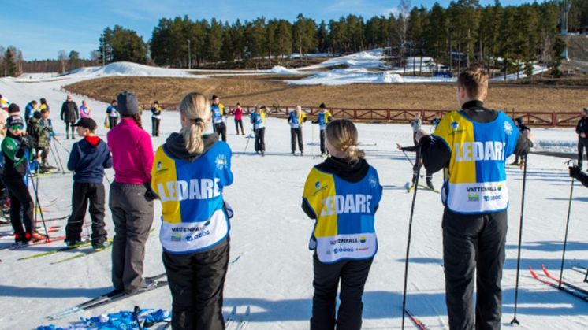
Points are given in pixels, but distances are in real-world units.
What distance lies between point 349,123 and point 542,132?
24.0 m

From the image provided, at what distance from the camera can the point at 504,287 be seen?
454cm

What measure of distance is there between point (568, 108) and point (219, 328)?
137 feet

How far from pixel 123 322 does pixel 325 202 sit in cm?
223

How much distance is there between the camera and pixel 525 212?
773cm

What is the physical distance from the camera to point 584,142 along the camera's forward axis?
11961mm

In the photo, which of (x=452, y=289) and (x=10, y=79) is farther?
(x=10, y=79)

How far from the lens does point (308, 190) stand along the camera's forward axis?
2959 millimetres

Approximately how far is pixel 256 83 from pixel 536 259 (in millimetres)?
56095

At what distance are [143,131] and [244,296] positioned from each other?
2.01 metres

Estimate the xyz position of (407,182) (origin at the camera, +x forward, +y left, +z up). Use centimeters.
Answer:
(984, -266, -41)

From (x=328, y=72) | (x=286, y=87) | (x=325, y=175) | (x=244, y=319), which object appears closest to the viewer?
(x=325, y=175)

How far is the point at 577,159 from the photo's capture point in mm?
14531

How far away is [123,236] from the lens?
14.3 ft

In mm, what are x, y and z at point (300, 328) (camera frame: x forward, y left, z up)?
(3775, -60, -1463)

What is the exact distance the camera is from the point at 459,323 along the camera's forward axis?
3.15 metres

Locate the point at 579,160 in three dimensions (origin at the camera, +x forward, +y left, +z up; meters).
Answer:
(11.40, -7.74, 0.13)

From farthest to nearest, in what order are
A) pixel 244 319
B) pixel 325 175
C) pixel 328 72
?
pixel 328 72
pixel 244 319
pixel 325 175

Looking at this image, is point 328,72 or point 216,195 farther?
point 328,72

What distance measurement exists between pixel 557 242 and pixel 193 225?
552 cm

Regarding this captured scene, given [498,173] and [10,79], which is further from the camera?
[10,79]

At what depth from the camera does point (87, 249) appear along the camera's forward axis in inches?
227

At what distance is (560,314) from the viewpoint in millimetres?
3951
